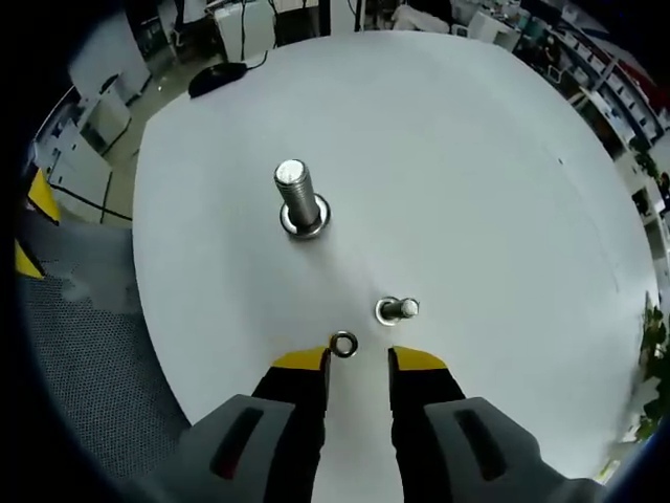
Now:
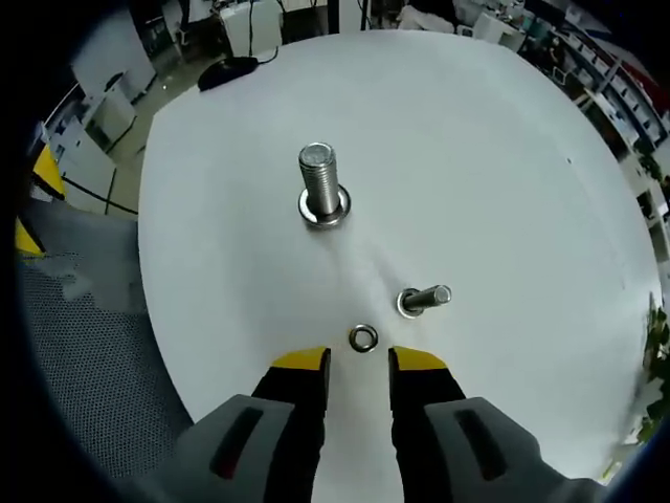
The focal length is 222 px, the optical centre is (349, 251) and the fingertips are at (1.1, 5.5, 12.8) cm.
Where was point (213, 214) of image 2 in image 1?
[202, 223]
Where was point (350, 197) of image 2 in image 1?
[329, 207]
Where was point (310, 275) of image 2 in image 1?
[294, 283]
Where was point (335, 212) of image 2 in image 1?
[315, 223]
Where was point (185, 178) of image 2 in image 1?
[177, 186]
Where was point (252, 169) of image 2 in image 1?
[239, 179]
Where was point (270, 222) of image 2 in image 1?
[255, 233]
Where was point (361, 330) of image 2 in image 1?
[342, 336]
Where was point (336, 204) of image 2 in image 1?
[315, 216]
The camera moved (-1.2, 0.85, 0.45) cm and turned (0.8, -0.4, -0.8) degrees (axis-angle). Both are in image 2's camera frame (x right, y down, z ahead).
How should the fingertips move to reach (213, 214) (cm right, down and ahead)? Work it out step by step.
In image 1: (202, 223)
Lens distortion: too large to triangulate
Depth by eye ~ 16.6 cm
Right of the camera ~ -12.0 cm
Down from the camera ~ -3.3 cm
Offset = (right, down, depth) - fingertips = (-12.0, -3.3, 16.6) - (1.1, 5.5, 12.8) = (-13.1, -8.8, 3.8) cm
If I closed now, would that point be between the fingertips? no
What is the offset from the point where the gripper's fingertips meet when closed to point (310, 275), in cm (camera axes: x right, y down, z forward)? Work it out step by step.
In image 1: (294, 283)
Lens distortion: small
Without the rotation = (294, 283) rotated by (-0.8, 0.4, 0.8) degrees = (295, 285)
Parallax in x = 295 - 310 = -15 px
Pixels from centre = 295 - 349 = -54 px
Depth = (focal length * move right - pixels from centre * move ahead) / parallax = (222 * (-1.2) - (-54) * 0.45) / (-15) = (-266.4 - (-24.3)) / (-15) = -242.1 / (-15) = 16.1 cm
Right of the camera = (x - centre x) * depth / focal length = (310 - 349) * 16.1 / 222 = -2.8 cm
Down from the camera = (y - centre y) * depth / focal length = (275 - 251) * 16.1 / 222 = 1.7 cm
Offset = (right, down, depth) - fingertips = (-2.8, 1.7, 16.1) - (1.1, 5.5, 12.8) = (-3.9, -3.8, 3.3) cm
If I closed now, would that point be between the fingertips? no
